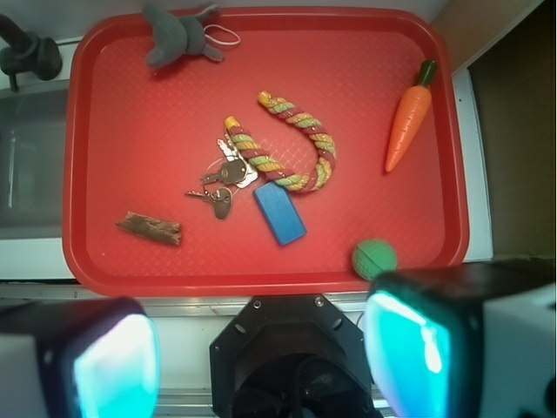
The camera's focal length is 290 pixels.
Input: How far is the keys @ column 223, row 179 from me, looking through this camera?
Output: 0.294 metres
Input: Depth of the point at column 502, row 238 from the viewer?
Output: 0.297 metres
Input: Range to the point at column 432, row 178?
Output: 0.305 metres
Input: How far from the keys @ column 223, row 179 is the point at column 391, row 144?
Output: 0.179 metres
Input: From this vantage point, how far off is the point at column 206, row 401?
Output: 0.279 metres
Input: If I'm looking through this camera, how far away is the point at column 438, row 179?
Output: 0.306 metres
